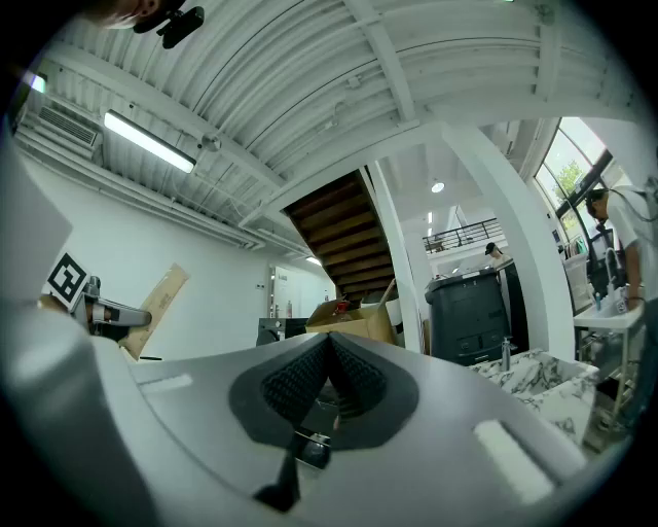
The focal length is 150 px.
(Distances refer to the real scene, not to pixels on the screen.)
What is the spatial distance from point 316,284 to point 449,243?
17.678 feet

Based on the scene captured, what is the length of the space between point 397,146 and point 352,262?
195.6cm

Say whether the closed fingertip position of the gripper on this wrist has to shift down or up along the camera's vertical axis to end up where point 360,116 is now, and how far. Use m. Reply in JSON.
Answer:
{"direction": "up", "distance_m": 1.478}

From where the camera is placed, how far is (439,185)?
456.1cm

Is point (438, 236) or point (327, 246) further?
point (438, 236)

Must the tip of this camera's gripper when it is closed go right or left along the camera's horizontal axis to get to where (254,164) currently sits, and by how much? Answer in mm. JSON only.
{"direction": "left", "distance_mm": 846}

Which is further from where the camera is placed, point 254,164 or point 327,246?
point 327,246

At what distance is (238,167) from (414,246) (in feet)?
8.36

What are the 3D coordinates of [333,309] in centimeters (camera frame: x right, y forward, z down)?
(3.5, 143.0, 47.6)

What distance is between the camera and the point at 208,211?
2.25 m

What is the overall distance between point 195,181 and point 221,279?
1.65 metres

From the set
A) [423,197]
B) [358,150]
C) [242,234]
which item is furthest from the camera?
[423,197]

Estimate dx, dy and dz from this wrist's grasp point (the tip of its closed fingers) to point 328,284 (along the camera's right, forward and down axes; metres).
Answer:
(-0.039, 4.645, 0.737)

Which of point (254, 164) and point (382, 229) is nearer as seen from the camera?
point (254, 164)

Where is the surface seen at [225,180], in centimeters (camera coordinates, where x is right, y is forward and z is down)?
(-143.2, 177.2, -107.7)

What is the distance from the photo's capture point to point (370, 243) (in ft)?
8.00

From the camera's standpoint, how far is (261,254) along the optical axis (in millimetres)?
3265

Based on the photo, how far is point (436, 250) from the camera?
5.42m

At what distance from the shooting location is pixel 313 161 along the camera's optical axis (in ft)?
5.53

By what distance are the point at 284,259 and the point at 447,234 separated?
617.6 cm

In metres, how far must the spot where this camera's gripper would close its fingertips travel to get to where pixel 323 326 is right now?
1.00

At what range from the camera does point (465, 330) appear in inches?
31.00

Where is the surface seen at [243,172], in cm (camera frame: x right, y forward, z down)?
(-112.9, 171.9, -112.6)

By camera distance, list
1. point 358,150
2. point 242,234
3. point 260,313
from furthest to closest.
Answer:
point 260,313
point 242,234
point 358,150

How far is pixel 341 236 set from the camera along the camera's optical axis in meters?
2.48

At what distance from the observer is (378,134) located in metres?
1.20

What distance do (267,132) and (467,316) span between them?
2355mm
